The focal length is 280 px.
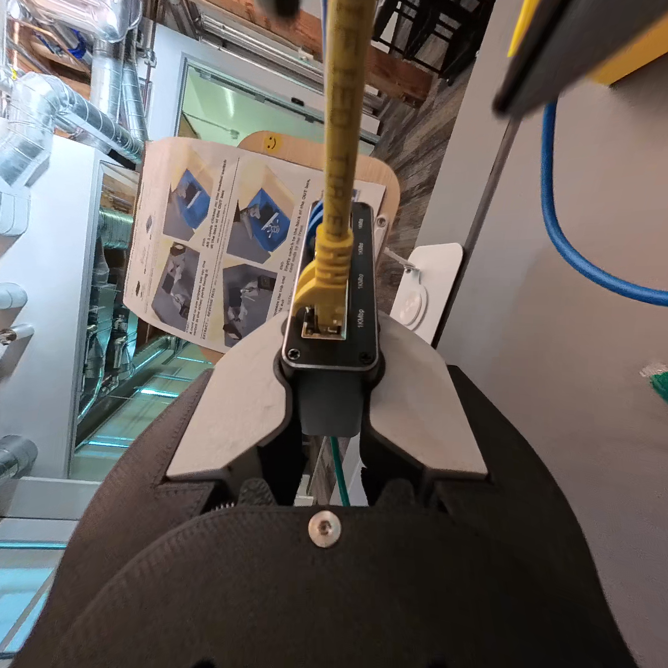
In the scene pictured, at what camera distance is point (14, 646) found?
1872 millimetres

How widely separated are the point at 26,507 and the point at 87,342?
156.1cm

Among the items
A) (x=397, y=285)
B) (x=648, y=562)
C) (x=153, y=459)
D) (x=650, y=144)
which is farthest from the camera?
(x=397, y=285)

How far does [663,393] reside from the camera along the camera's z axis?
17.7 centimetres

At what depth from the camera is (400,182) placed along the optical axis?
2636 mm

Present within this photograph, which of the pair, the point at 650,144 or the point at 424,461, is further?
the point at 650,144

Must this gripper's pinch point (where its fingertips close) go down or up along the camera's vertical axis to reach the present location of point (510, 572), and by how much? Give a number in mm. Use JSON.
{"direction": "down", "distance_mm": 47}

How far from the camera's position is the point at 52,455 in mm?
2576

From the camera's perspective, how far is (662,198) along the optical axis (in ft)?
0.67

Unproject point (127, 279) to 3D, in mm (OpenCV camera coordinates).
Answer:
(-373, -99, 507)

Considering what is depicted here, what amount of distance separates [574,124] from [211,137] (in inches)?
232.77

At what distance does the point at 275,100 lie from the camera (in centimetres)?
346.1

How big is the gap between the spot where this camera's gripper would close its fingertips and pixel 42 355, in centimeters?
332.0

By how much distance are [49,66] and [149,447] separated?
4.62 m

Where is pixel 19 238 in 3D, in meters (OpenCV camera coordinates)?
(-2.406, -0.728, 2.145)

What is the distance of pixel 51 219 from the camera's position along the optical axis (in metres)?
2.16

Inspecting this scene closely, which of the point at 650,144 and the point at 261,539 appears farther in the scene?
the point at 650,144

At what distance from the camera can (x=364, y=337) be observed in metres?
0.09

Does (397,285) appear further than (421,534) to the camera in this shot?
Yes

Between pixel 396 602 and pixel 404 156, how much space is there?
3.29 metres

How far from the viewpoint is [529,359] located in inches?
10.79

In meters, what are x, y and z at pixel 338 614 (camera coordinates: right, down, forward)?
(0.001, 0.041, 0.041)

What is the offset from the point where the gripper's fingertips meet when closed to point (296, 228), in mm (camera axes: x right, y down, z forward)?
(-51, -136, 240)

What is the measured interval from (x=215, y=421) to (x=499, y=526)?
6.8cm

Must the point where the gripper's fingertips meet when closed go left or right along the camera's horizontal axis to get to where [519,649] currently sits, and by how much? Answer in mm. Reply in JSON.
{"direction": "right", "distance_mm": 26}

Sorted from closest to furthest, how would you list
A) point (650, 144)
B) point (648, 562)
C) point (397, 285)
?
1. point (648, 562)
2. point (650, 144)
3. point (397, 285)

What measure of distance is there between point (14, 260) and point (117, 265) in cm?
168.6
